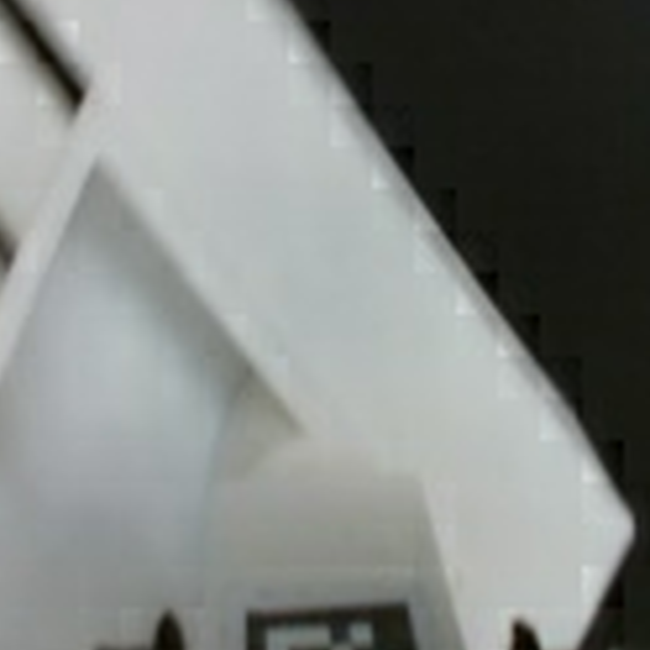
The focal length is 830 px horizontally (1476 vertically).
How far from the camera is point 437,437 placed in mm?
130

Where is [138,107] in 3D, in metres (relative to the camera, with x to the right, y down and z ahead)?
(-0.027, -0.018, 0.118)

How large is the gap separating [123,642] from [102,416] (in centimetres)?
2.7

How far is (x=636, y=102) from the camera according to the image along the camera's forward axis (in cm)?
15.3

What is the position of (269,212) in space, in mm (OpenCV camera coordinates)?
(-8, -9, 122)

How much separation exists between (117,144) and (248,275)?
2.2 centimetres

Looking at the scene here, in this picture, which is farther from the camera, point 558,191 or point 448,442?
point 558,191

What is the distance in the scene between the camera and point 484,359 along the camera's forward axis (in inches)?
5.06

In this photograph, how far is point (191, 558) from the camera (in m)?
0.162

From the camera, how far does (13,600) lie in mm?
160

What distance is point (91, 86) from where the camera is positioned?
0.117m

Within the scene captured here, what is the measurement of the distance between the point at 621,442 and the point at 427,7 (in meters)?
0.063

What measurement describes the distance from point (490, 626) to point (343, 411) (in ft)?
0.106

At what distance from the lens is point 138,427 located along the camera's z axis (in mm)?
156

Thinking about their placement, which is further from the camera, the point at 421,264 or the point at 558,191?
the point at 558,191

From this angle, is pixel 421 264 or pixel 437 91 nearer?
pixel 421 264

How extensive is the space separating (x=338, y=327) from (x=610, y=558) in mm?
50

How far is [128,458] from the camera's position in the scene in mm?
157

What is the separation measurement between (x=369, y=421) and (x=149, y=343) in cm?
4.7

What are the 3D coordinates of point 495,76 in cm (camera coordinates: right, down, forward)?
(3.1, -2.5, 15.0)

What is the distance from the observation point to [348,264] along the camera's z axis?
0.407ft
